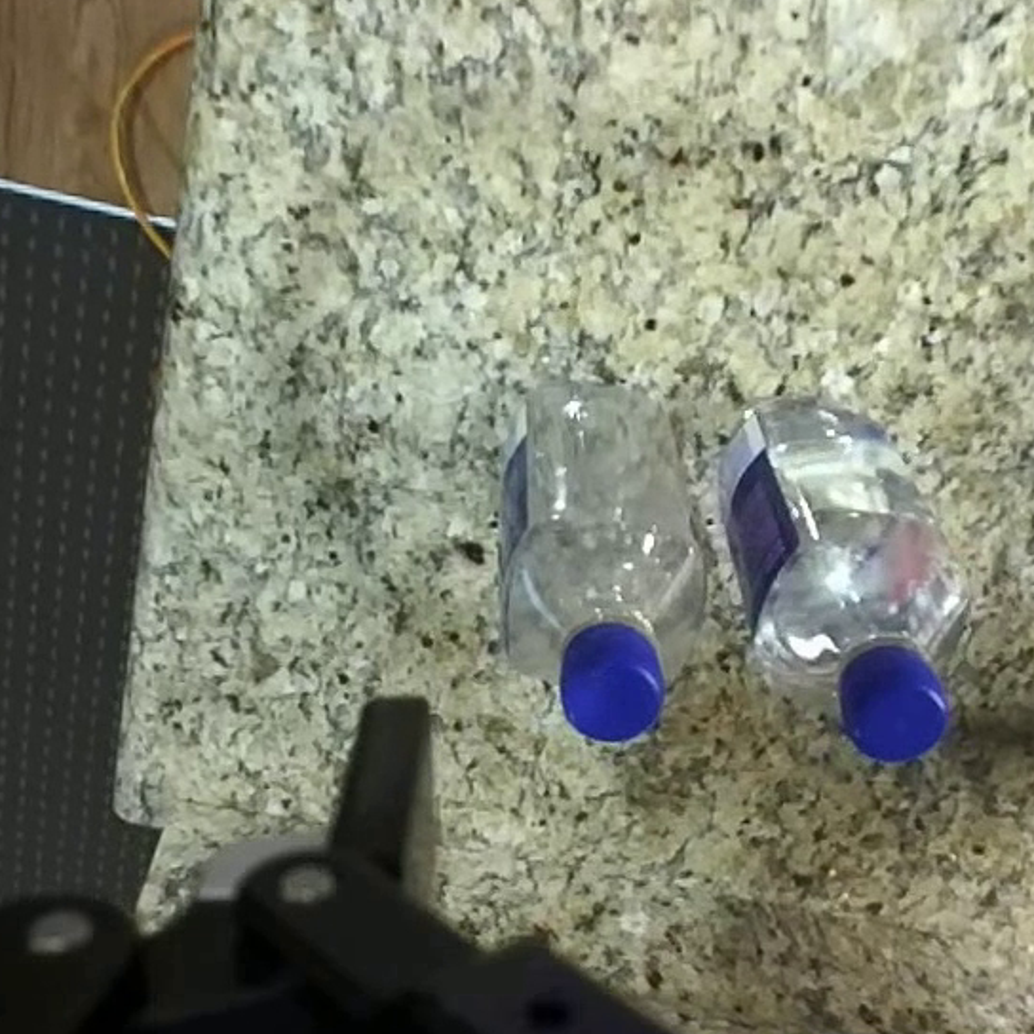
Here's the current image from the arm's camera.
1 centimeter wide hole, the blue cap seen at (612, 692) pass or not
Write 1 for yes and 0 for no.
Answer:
0
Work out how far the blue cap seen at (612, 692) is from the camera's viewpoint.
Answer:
Depth: 40.0 centimeters.
